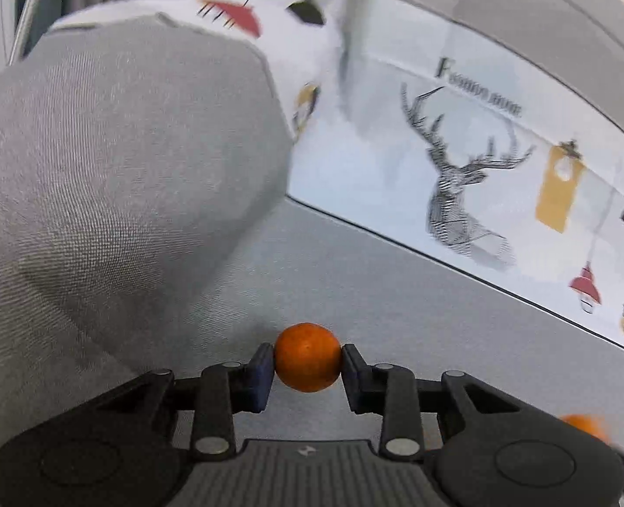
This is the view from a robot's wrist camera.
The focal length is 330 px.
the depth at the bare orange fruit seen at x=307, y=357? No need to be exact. 140 millimeters
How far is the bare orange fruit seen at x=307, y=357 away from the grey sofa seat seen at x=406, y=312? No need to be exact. 155 millimeters
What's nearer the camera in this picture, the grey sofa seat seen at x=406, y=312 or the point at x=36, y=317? the point at x=36, y=317
